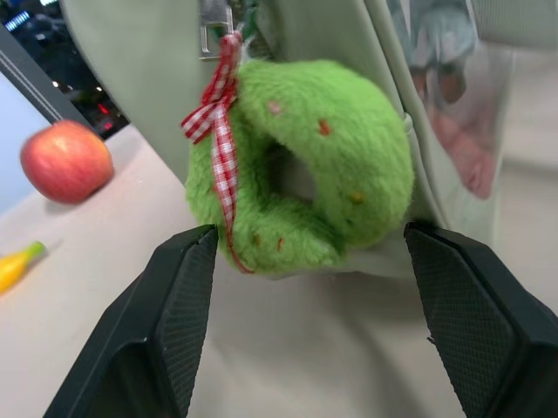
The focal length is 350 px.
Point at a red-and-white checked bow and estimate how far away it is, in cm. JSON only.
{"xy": [207, 117], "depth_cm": 9.9}
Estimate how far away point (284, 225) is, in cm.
9.5
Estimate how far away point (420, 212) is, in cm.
9.5
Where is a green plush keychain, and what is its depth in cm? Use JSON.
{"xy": [316, 108], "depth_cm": 7.7}
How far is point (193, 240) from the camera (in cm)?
8.8
